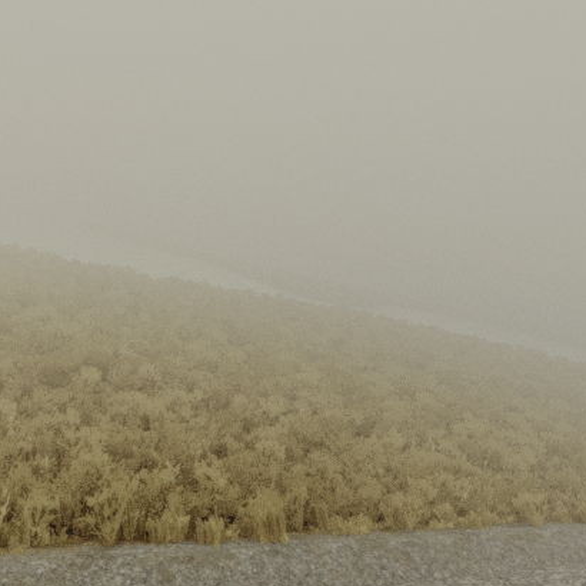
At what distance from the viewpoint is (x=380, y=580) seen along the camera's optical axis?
4.99m

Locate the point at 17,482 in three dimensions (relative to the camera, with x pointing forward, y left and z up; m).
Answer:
(5.09, 3.32, -2.29)

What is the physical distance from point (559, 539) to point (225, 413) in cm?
558

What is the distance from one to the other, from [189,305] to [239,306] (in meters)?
3.29

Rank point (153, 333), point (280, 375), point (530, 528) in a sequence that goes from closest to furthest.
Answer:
point (530, 528), point (280, 375), point (153, 333)

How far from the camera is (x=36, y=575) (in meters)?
3.74

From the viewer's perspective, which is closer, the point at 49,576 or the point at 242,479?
the point at 49,576

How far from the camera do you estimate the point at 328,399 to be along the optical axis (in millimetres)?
12063

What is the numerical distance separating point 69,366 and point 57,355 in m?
1.02

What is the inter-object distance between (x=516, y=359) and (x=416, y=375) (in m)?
13.7

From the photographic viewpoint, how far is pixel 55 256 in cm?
2535

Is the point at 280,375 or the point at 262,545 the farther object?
the point at 280,375

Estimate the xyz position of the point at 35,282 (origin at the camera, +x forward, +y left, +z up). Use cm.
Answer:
(1704, 1014, 37)

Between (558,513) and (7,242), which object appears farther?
(7,242)

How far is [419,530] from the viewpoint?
6.51 m

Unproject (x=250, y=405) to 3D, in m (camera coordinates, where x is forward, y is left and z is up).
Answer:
(9.75, 0.95, -2.47)

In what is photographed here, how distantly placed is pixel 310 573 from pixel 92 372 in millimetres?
5951

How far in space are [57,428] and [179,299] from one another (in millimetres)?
14384

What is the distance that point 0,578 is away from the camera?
3.60m

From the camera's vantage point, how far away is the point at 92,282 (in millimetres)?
19869

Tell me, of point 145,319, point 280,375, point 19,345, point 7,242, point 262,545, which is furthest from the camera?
point 7,242
